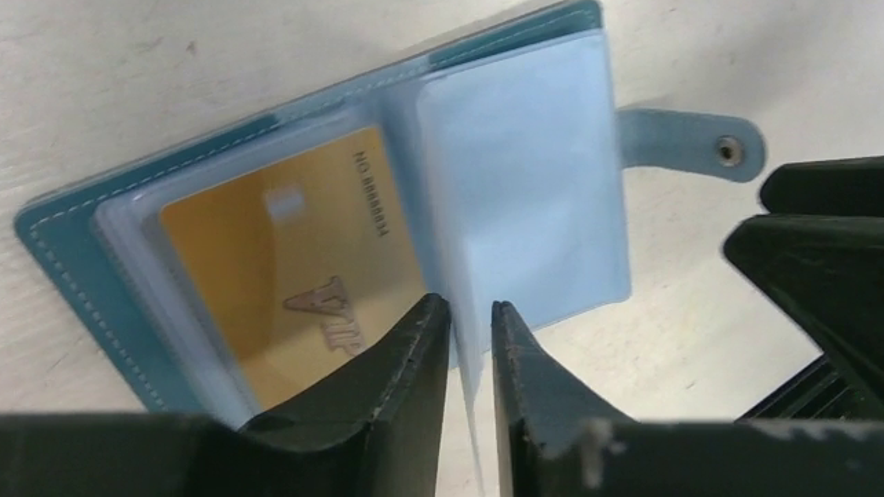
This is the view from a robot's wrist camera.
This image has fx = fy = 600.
Prompt: If one sentence says the gold card located at (291, 236) is not left of centre and another says the gold card located at (291, 236) is not right of centre, which sentence is wrong, the first or the second?
Response: The first

Prompt: Sharing only one half of the picture, left or right, which half would mostly leave out the gold card located at (291, 236)?
Response: Right

